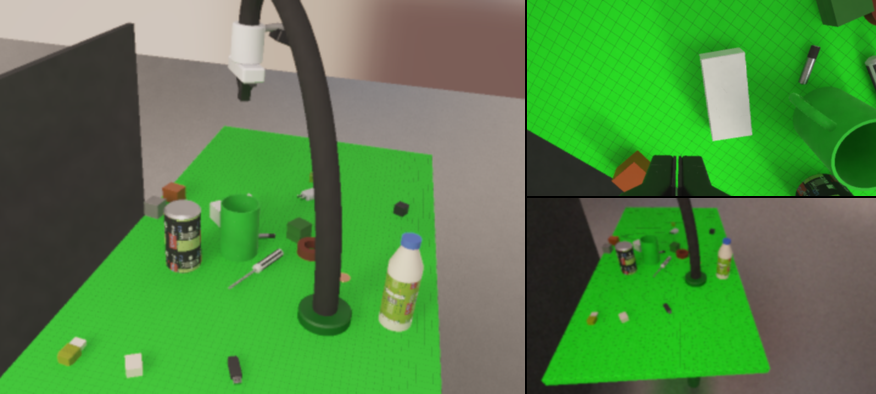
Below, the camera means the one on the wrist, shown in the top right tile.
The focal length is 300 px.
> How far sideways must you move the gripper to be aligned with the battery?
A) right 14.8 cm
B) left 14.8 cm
A)
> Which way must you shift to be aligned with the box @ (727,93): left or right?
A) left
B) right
B)
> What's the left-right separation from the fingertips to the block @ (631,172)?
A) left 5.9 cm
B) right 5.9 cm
A)
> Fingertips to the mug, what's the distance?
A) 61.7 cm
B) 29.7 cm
B)
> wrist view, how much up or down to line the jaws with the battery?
up 1.1 cm
